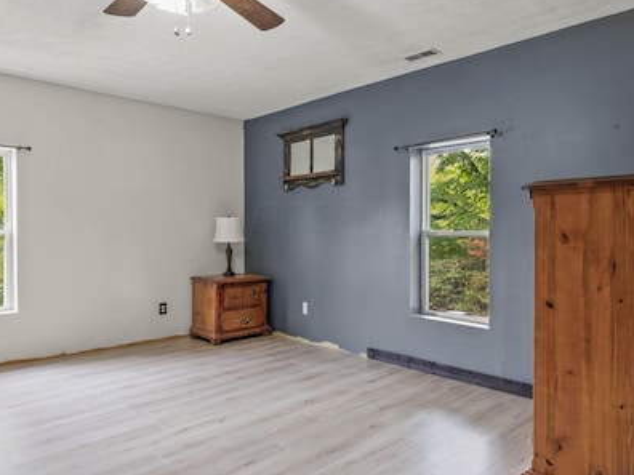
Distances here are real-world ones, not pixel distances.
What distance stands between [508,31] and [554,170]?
3.15 ft

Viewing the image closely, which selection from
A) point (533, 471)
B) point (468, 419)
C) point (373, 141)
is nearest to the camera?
point (533, 471)

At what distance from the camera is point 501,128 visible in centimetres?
341

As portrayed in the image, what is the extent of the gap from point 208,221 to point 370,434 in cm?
341

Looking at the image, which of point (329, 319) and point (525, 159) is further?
point (329, 319)

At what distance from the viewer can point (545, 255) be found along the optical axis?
6.76 feet

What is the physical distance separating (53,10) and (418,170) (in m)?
2.75

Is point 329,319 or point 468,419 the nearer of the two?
point 468,419

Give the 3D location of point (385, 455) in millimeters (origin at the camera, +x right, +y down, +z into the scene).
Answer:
(353, 1104, 2557)

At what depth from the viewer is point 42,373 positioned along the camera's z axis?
4123 mm

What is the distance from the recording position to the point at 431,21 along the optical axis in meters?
3.00

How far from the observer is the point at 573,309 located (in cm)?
198

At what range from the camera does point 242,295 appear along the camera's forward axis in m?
5.20

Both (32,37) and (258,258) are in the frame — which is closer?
(32,37)

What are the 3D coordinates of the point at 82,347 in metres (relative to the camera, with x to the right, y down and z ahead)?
(-2.13, 1.00, 4.77)

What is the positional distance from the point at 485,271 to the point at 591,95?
1.41m

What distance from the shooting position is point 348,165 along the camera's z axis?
4583 mm

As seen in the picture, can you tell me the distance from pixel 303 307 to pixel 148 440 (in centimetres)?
245

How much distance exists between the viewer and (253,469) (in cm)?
247

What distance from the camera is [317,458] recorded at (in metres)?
2.55

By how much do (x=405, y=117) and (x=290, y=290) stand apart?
222 centimetres

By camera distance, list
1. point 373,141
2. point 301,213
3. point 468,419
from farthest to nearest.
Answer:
point 301,213 → point 373,141 → point 468,419

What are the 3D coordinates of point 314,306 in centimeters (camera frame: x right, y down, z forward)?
(-1, 68, 499)
